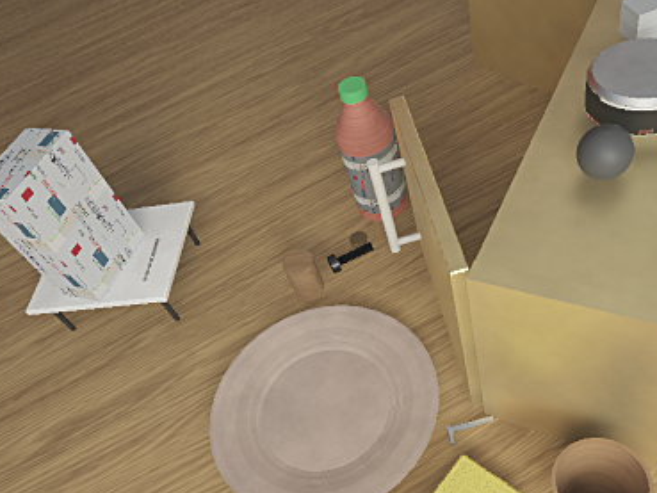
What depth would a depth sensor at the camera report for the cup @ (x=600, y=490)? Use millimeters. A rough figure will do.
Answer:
Maybe 502 mm.
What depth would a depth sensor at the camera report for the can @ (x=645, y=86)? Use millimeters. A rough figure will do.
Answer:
Maybe 462 mm.
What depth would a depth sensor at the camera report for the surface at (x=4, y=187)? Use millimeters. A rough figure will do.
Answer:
Maybe 629 mm.
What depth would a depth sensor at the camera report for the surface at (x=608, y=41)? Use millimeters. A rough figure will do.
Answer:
Maybe 564 mm.
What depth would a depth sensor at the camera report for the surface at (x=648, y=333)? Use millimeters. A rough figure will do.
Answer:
Maybe 380 mm.
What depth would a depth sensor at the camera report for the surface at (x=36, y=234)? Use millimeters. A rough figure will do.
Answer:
Maybe 648 mm.
